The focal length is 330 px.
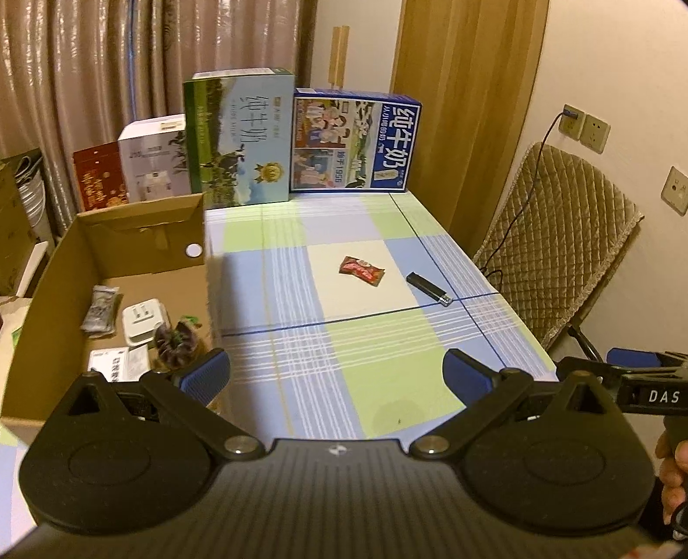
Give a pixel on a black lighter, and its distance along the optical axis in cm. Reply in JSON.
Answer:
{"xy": [428, 288], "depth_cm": 50.8}

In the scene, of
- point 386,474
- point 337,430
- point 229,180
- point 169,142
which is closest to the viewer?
point 386,474

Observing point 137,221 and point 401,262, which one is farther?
point 401,262

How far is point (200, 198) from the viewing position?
16.52 inches

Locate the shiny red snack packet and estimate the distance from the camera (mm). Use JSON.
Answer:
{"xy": [362, 270], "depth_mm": 521}

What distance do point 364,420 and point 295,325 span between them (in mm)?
160

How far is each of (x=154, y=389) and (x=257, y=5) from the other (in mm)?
1581

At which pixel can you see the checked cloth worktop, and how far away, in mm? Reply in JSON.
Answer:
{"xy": [345, 344], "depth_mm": 421}

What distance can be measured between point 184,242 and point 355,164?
414 mm

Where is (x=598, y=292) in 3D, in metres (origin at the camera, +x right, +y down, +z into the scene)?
(0.719, 0.042, 0.710)

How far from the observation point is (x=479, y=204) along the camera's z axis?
3.417 feet

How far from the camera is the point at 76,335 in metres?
0.32

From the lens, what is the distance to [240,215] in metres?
0.62

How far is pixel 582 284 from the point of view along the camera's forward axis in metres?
0.69

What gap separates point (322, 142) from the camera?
2.110 ft

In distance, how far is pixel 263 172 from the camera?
2.012 ft

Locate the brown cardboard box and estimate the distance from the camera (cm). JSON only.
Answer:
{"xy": [140, 252], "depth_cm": 43.4}

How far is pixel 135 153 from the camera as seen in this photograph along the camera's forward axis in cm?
48.1

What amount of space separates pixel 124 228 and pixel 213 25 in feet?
3.88

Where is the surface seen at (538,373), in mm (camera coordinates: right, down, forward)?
(284, 138, 400)

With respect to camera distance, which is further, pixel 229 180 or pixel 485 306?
pixel 229 180
